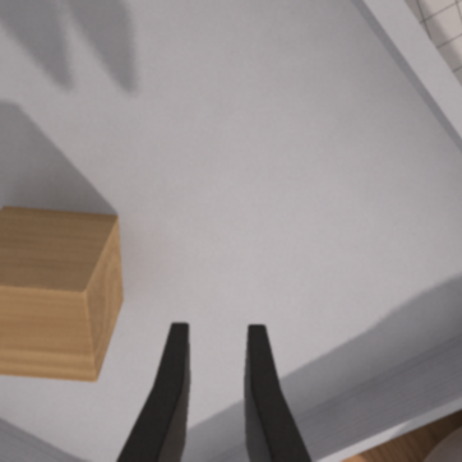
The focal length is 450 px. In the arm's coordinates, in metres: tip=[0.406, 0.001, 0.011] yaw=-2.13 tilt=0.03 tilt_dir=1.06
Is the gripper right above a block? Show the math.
Block: at (38, 294)
Where the gripper would land: (225, 226)
Gap right in the picture: about -0.054 m
Gap up in the picture: about 0.001 m
Picture right, in the arm's axes = (cos(yaw), sin(yaw)) = (cos(-2.13), sin(-2.13)) = (-0.531, -0.848)
Picture up, in the arm's axes = (-sin(yaw), cos(yaw)) = (0.848, -0.531)
Move = gap right * picture right + gap up * picture up = -0.054 * (-0.531, -0.848) + 0.001 * (0.848, -0.531) = (0.030, 0.045) m
Goal = tip + move = (0.406, 0.001) + (0.030, 0.045) = (0.436, 0.046) m
Length of the move = sqrt(0.030^2 + 0.045^2) = 0.054 m
Lined up (within 0.02 m)? 0.054 >= 0.02, so no
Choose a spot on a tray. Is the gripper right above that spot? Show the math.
Tray: at (215, 204)
Where the gripper would land: (225, 226)
Gap right in the picture: about -0.004 m
Gap up in the picture: about 0.010 m
Picture right, in the arm's axes = (cos(yaw), sin(yaw)) = (cos(-2.13), sin(-2.13)) = (-0.531, -0.848)
Picture up, in the arm's axes = (-sin(yaw), cos(yaw)) = (0.848, -0.531)
Move = gap right * picture right + gap up * picture up = -0.004 * (-0.531, -0.848) + 0.010 * (0.848, -0.531) = (0.011, -0.002) m
Goal = tip + move = (0.406, 0.001) + (0.011, -0.002) = (0.417, -0.001) m
Length of the move = sqrt(0.011^2 + (-0.002)^2) = 0.011 m
Lined up (within 0.02 m)? 0.011 < 0.02, so yes
